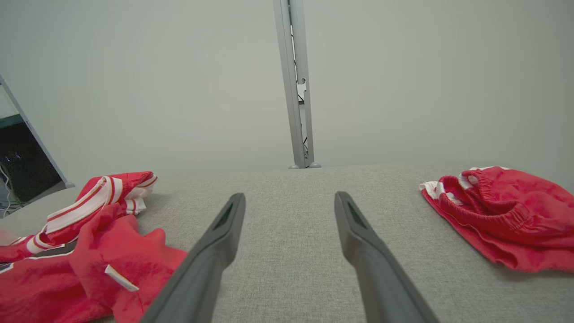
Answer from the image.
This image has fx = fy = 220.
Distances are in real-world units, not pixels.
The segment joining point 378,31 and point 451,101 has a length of 0.280m.
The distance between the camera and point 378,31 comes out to 0.553m.
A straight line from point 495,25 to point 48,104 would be 1.377m long.
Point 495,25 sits 0.506m from the camera.
